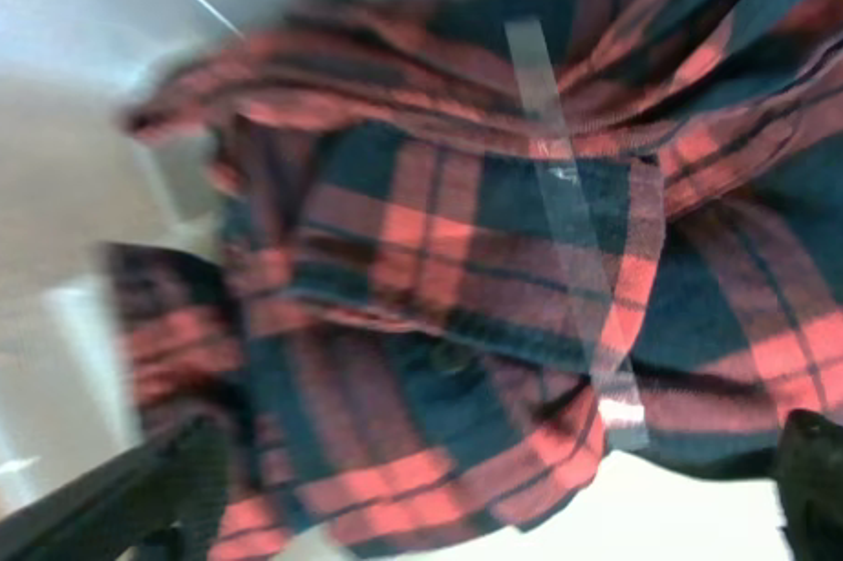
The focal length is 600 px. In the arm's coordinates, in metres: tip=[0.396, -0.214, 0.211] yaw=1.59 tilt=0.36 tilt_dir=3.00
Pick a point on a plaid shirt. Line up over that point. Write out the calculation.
Plaid shirt: pixel (823, 178)
Where the gripper would land: (468, 310)
Error right in the image ≈ 0.114 m
Error up in the image ≈ 0.043 m
Image right, in the arm's axes = (cos(yaw), sin(yaw)) = (cos(1.59), sin(1.59)) = (-0.019, 1.000)
Image up, in the arm's axes = (-sin(yaw), cos(yaw)) = (-1.000, -0.019)
Move = error right × image right + error up × image up = 0.114 × (-0.019, 1.000) + 0.043 × (-1.000, -0.019) = (-0.045, 0.113) m
Goal = tip + move = (0.396, -0.214) + (-0.045, 0.113) = (0.351, -0.101) m
Length of the move = √((-0.045)² + 0.113²) = 0.122 m
Lined up before moving (within 0.02 m)? 0.122 ≥ 0.02, so no
